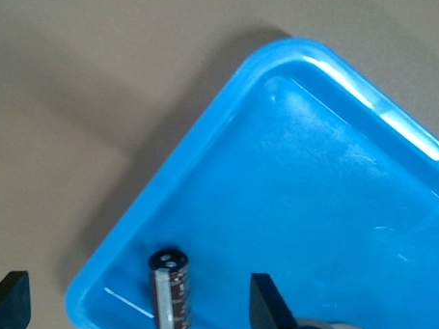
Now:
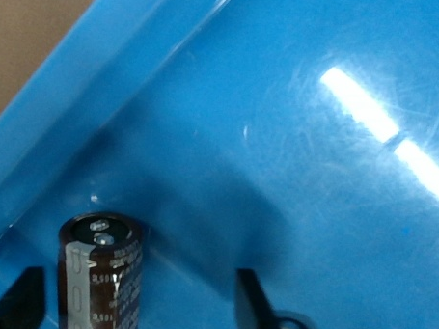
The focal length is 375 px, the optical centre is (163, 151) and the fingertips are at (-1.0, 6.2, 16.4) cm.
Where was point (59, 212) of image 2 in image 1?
[141, 253]
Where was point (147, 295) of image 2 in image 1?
[192, 287]
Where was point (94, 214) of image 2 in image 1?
[161, 252]
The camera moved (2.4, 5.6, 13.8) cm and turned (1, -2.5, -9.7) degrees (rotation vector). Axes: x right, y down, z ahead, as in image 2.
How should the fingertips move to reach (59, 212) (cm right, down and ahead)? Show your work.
In image 1: (141, 253)
Lens distortion: small
With the camera's turn undone = (141, 253) rotated by (-1, 2.5, 9.7) degrees = (140, 256)
Parallax in x = 140 - 59 = 81 px
Pixels from centre = 140 - 163 = -23 px
Depth = (focal length * move right - pixels from centre * move ahead) / parallax = (375 * 2.4 - (-23) * 13.8) / 81 = (900 - (-317.4)) / 81 = 1217.4 / 81 = 15.0 cm
Right of the camera = (x - centre x) * depth / focal length = (59 - 163) * 15.0 / 375 = -4.2 cm
Down from the camera = (y - centre y) * depth / focal length = (212 - 151) * 15.0 / 375 = 2.4 cm
From the fingertips = (right, down, depth) - fingertips = (-4.2, 2.4, 15.0) - (-1.0, 6.2, 16.4) = (-3.2, -3.8, -1.4) cm
Between the fingers? no
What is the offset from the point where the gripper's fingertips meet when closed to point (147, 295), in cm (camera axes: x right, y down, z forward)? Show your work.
In image 1: (192, 287)
Lens distortion: small
With the camera's turn undone = (192, 287) rotated by (-1, 2.5, 9.7) degrees = (185, 299)
Parallax in x = 185 - 147 = 38 px
Pixels from centre = 185 - 163 = 22 px
Depth = (focal length * move right - pixels from centre * move ahead) / parallax = (375 * 2.4 - 22 * 13.8) / 38 = (900 - 303.6) / 38 = 596.4 / 38 = 15.7 cm
Right of the camera = (x - centre x) * depth / focal length = (147 - 163) * 15.7 / 375 = -0.7 cm
Down from the camera = (y - centre y) * depth / focal length = (295 - 151) * 15.7 / 375 = 6.0 cm
From the fingertips = (right, down, depth) - fingertips = (-0.7, 6.0, 15.7) - (-1.0, 6.2, 16.4) = (0.3, -0.2, -0.7) cm
Between the fingers? yes
